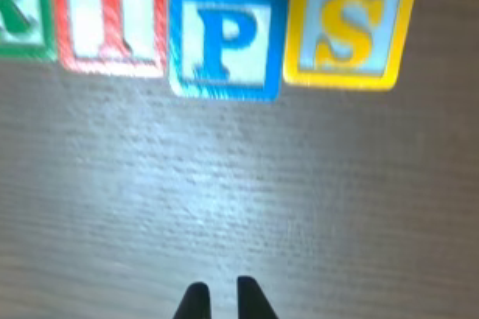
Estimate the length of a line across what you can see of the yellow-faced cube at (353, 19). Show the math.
Real span ~ 2.9 cm
Edge pixels: (290, 16), (408, 23)
Span in the image = sqrt((408 - 290)**2 + (23 - 16)**2) = 118 px
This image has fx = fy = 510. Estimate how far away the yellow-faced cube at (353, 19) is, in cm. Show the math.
Depth = focal length * real span / span in the image = 510 * 2.9 / 118 = 12.5 cm
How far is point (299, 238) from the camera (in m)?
0.199
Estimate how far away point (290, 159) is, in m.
0.182
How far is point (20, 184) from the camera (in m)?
0.198
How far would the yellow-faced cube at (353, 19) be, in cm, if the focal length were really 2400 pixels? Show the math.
Depth = focal length * real span / span in the image = 2400 * 2.9 / 118 = 59.0 cm
